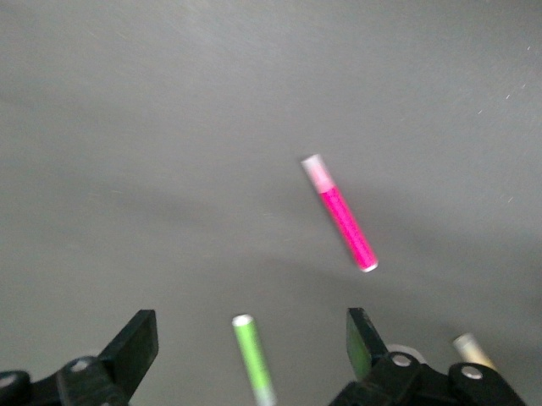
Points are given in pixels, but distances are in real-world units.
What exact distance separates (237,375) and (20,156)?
350 millimetres

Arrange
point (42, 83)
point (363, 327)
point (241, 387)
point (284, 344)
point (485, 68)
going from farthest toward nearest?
point (241, 387), point (284, 344), point (42, 83), point (485, 68), point (363, 327)

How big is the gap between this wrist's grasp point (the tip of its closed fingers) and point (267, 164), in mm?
190

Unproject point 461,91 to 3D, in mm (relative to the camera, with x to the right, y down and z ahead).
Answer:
(166, -102, 287)

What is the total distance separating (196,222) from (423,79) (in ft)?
0.844

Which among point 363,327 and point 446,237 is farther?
point 446,237

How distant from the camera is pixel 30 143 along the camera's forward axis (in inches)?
13.36

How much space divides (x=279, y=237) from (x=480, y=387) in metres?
0.260

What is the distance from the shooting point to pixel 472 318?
35.1 cm

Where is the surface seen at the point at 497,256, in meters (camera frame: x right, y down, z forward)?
(0.226, 0.051, 0.328)

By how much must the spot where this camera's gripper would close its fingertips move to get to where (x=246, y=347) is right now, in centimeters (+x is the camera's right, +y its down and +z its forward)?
(-2.1, 10.1, 21.5)

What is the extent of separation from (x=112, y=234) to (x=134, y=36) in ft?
0.670

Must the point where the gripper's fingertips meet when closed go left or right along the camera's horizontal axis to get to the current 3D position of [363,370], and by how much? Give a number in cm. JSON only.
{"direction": "right", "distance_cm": 4.4}

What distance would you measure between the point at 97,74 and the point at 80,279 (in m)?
0.233

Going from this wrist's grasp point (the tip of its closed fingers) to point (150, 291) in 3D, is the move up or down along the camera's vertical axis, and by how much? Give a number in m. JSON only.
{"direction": "down", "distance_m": 0.036}

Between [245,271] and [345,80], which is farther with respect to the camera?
[245,271]

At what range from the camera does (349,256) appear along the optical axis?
0.343 meters

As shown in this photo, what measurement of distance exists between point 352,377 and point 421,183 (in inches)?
9.58

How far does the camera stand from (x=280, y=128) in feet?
1.022

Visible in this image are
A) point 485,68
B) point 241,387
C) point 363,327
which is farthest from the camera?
point 241,387

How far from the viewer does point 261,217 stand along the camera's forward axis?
34.0 centimetres

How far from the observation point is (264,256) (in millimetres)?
352

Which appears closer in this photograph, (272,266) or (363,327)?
(363,327)

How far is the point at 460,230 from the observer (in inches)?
12.75

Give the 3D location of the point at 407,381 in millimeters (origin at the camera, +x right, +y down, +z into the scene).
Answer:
(39, 51, 95)

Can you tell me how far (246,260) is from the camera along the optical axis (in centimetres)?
35.6

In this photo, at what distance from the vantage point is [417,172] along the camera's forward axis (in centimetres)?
31.1
